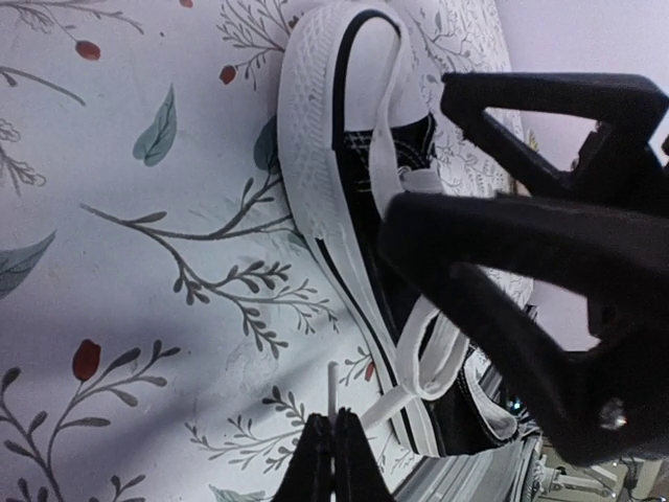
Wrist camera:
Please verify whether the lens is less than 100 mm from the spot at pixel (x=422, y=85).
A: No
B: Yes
A: No
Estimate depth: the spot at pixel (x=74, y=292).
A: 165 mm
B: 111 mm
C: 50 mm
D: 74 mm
D: 74 mm
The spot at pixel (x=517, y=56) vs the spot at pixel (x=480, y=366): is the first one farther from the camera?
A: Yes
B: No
A: Yes
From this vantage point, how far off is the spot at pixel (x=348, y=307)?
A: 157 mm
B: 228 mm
A: 157 mm
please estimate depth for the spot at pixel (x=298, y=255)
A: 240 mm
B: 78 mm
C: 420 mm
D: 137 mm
D: 137 mm
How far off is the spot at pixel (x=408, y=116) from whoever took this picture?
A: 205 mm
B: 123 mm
B: 123 mm
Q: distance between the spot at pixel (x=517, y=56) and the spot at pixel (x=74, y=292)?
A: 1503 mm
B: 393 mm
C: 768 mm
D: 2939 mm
C: 768 mm
